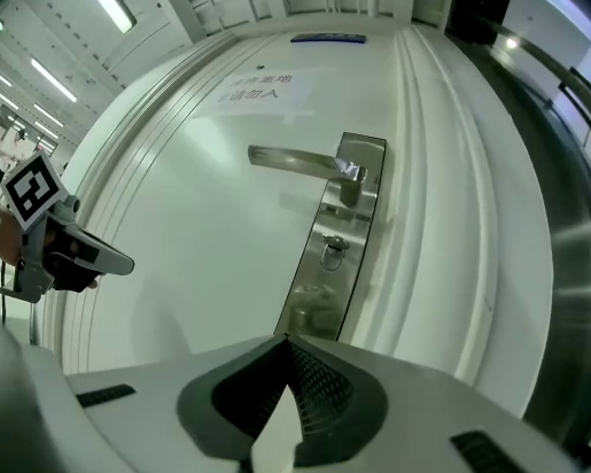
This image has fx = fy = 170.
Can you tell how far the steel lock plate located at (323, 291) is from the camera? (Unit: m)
It's roughly 0.19 m from the lens.

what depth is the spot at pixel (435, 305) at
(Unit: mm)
Roughly 133 mm.

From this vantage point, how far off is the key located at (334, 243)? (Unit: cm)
Roughly 20 cm from the viewpoint.

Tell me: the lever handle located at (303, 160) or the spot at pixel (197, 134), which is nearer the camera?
That would be the lever handle located at (303, 160).

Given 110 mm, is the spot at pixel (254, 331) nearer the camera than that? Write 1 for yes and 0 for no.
0

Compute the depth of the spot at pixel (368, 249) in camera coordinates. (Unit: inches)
Roughly 8 in.

